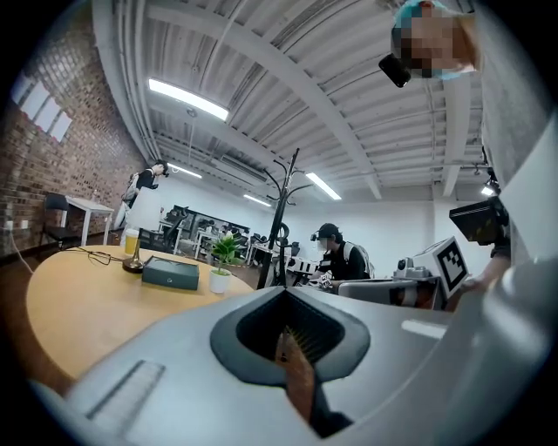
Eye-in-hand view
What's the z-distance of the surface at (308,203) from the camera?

Roughly 182.0 in.

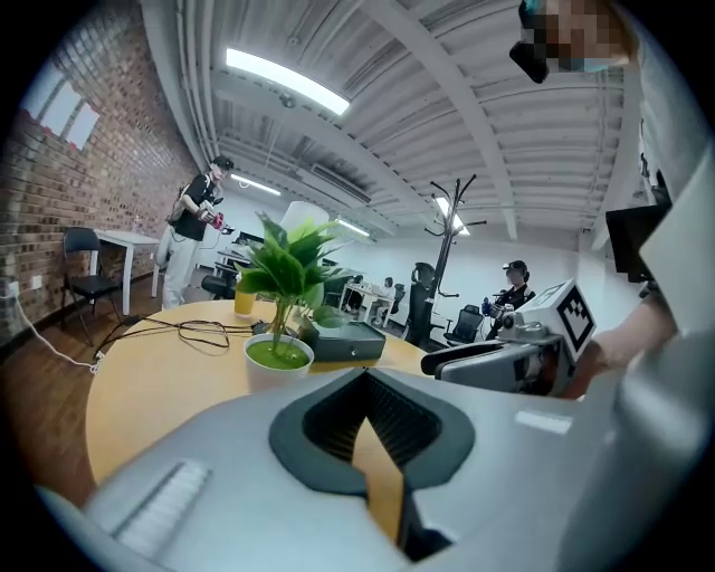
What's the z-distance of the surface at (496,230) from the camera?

Roughly 118.1 in.

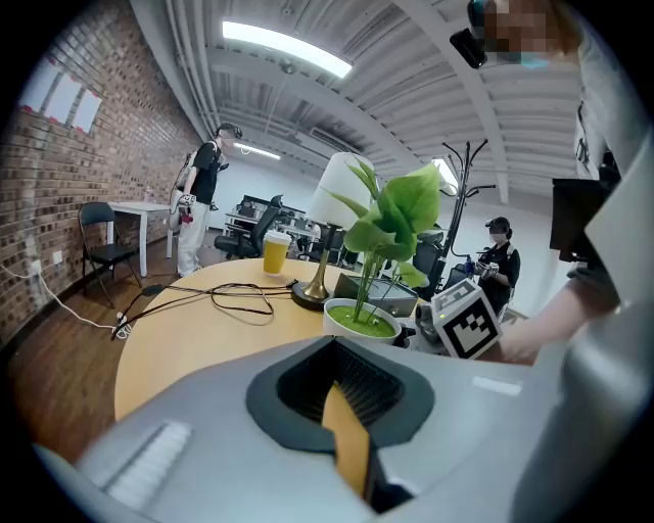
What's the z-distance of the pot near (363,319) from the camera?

Roughly 8.7 in.

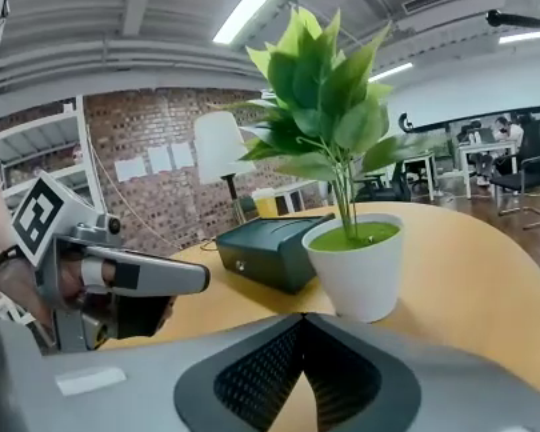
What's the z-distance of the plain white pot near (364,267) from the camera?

Roughly 6.3 in.

